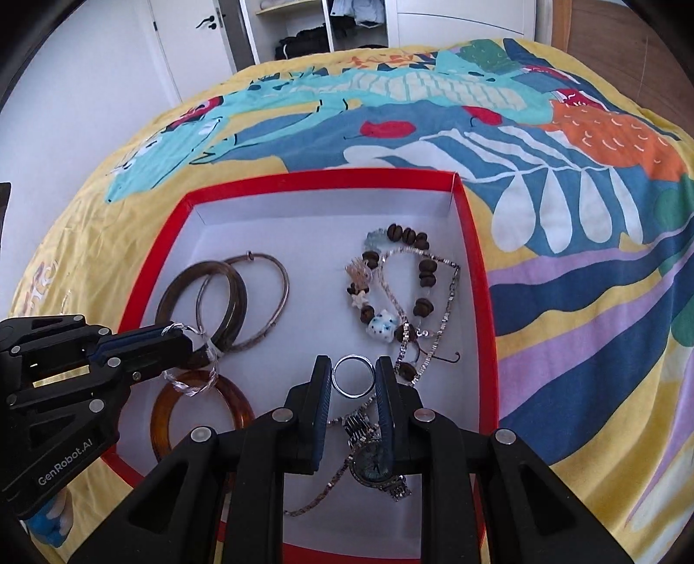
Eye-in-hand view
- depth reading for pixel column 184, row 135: 39 centimeters.
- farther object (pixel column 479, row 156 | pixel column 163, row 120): Pixel column 163, row 120.
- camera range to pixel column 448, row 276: 15 centimeters.
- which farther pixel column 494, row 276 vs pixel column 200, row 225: Pixel column 200, row 225.
